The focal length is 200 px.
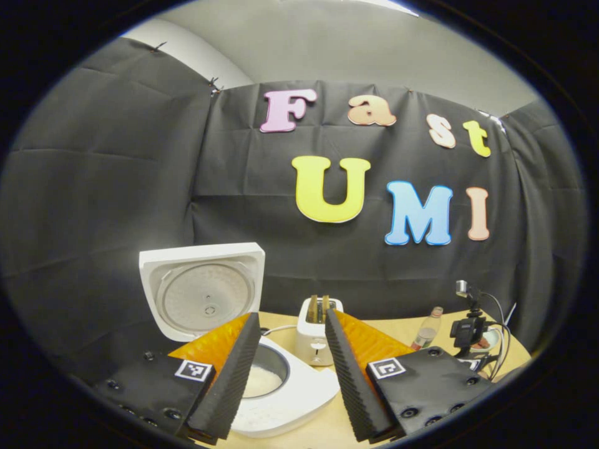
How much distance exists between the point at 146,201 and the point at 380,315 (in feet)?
4.023

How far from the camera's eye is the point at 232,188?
3.000 feet

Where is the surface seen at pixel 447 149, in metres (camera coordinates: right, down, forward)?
(0.812, -0.460, 0.784)

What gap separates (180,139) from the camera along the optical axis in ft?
2.558

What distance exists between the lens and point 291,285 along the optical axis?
0.880 meters

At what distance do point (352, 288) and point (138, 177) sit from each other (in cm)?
109.6

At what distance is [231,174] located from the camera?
0.918m

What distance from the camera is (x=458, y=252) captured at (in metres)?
0.778

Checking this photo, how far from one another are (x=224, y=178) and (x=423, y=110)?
1.199 metres

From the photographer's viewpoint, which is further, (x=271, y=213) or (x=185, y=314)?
(x=271, y=213)

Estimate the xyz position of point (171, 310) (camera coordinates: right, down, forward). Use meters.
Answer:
(-0.237, 0.183, 0.284)

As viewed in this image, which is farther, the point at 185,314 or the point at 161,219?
the point at 161,219

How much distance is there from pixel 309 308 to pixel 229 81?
237.0cm

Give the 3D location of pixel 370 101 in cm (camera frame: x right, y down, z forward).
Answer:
(39.7, -76.2, 83.9)

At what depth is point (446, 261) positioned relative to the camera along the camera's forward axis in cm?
78.8

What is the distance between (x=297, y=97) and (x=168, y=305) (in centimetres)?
117.8

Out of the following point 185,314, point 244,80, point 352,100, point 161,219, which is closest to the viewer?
point 185,314

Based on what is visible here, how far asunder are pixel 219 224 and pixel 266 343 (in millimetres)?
697

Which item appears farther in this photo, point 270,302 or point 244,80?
point 244,80

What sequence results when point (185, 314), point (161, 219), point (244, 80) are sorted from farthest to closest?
1. point (244, 80)
2. point (161, 219)
3. point (185, 314)

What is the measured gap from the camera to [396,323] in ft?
2.296

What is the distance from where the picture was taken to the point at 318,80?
874mm

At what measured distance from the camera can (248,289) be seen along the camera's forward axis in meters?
0.419
